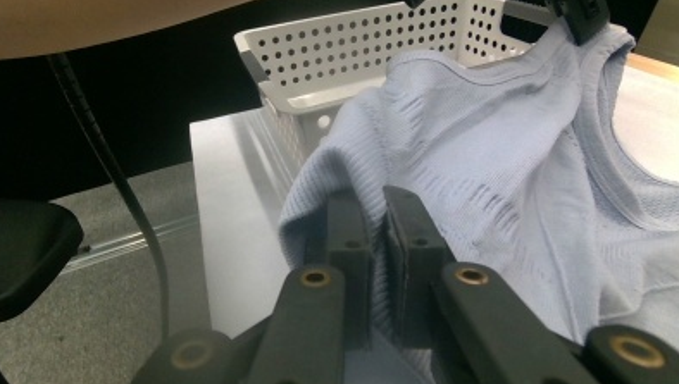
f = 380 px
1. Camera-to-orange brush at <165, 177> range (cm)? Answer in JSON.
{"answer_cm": null}
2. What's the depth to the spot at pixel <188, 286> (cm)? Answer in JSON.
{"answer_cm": 112.7}
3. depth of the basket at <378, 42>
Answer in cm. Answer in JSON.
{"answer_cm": 44.2}
